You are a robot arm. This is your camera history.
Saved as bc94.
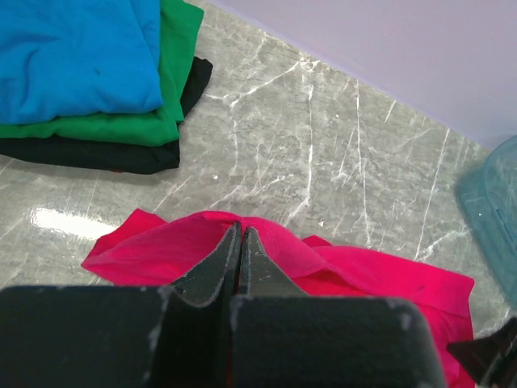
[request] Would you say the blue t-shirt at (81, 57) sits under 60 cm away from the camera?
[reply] yep
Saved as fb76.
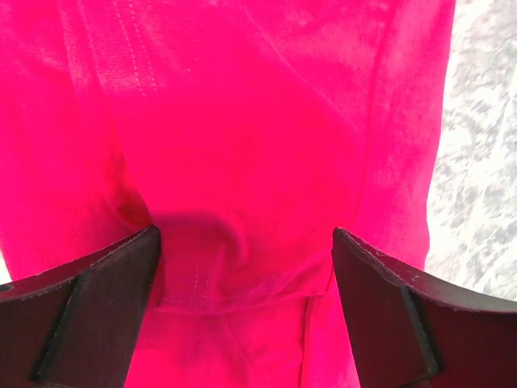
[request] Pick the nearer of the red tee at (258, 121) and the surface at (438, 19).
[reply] the red tee at (258, 121)
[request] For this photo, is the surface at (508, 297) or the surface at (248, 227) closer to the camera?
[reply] the surface at (248, 227)
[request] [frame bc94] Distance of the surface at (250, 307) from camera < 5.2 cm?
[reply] yep
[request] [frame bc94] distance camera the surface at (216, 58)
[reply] 47.6 cm
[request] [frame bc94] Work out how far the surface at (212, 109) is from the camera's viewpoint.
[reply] 45.5 cm
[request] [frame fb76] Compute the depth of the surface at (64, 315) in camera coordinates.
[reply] 7.7 cm
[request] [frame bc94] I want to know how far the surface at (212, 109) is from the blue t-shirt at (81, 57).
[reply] 19.3 cm
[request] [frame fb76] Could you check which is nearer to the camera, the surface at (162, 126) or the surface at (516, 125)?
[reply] the surface at (162, 126)
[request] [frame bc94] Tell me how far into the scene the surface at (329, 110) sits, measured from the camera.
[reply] 54.0 cm
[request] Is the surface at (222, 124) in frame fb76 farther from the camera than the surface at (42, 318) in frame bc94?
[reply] yep
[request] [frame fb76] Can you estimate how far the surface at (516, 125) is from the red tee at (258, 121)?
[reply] 23.4 cm
